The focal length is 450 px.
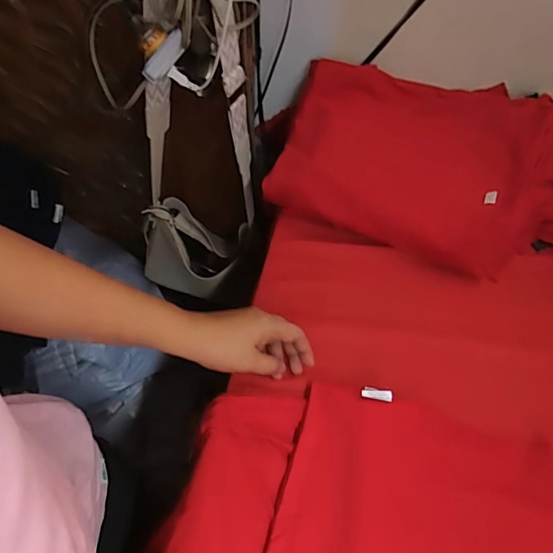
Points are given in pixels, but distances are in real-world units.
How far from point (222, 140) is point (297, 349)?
0.453 m

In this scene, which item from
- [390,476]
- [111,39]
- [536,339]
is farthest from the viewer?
[111,39]

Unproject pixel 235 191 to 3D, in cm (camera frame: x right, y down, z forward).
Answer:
(-8.2, -16.7, 91.2)

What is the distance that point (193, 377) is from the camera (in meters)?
1.001

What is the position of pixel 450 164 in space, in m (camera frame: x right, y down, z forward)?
(0.240, -0.154, 0.631)

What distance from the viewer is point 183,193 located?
93.2 cm

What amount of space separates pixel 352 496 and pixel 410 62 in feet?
2.036

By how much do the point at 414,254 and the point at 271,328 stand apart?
0.253 m

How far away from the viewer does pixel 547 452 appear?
1.641ft

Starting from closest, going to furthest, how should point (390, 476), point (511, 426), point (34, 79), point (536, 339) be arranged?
point (390, 476) → point (511, 426) → point (536, 339) → point (34, 79)

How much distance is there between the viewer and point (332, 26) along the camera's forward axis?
80.2 cm

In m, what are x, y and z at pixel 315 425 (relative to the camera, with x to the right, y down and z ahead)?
(0.043, 0.165, 0.494)

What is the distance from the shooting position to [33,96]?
765 mm

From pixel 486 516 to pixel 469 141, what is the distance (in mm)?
474

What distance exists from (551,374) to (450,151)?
32.4 cm

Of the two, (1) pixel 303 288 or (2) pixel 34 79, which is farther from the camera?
(2) pixel 34 79

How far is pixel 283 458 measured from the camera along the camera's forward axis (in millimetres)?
482

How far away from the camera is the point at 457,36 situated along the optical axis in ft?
2.202

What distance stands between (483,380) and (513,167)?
282 mm

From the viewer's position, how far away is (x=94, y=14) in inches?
24.61

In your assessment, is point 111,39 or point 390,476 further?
point 111,39

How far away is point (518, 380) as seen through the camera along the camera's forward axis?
0.552m

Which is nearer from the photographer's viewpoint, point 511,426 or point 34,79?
point 511,426
